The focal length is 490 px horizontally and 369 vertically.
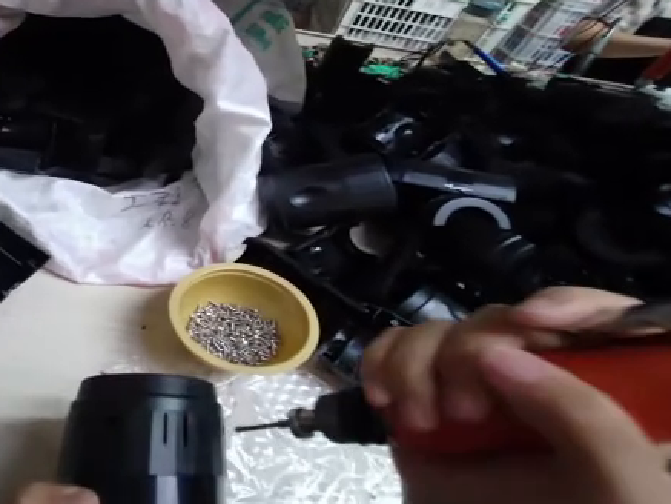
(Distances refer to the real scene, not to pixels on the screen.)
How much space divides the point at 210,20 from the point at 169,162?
7.86 inches

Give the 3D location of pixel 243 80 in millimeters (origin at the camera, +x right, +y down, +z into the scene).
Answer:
(-63, -170, 344)

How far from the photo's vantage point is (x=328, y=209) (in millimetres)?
432

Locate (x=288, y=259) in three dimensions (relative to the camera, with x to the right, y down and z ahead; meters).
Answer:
(-0.038, 0.008, 0.406)

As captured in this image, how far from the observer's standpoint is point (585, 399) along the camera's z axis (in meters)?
0.164

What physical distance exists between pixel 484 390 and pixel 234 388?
24.0 cm

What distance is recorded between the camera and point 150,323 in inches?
14.88

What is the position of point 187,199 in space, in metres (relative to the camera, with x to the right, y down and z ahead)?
(-0.139, -0.063, 0.455)

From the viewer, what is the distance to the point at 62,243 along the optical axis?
0.359 m

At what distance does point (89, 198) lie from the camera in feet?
1.311

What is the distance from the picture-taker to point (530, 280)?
0.464 meters

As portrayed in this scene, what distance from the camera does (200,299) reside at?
398 millimetres

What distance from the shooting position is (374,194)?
0.432 m

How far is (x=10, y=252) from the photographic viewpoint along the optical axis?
0.344 metres
